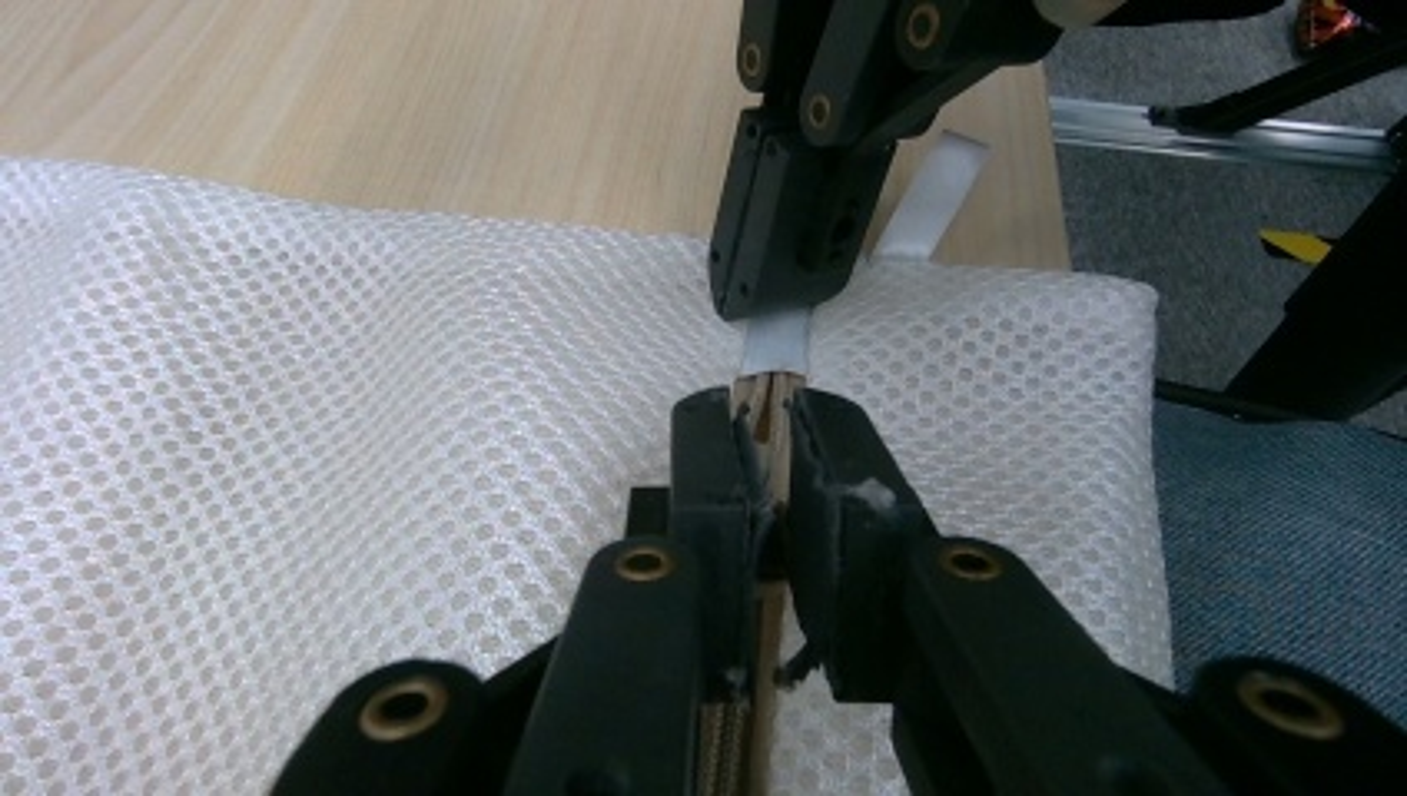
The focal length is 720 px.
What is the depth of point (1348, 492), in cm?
17.0
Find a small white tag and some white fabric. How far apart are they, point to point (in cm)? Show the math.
Small white tag: pixel (944, 177), depth ≈ 14.7 cm
White fabric: pixel (340, 399), depth ≈ 13.7 cm
Gap in the image plane ≈ 12.7 cm
Depth gap = 14.7 - 13.7 = 1.0 cm
Total distance = √(gap in the image plane² + depth gap²) = √(12.7² + 1.0²) = 12.7 cm
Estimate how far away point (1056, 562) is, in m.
0.11
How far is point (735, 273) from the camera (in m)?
0.14
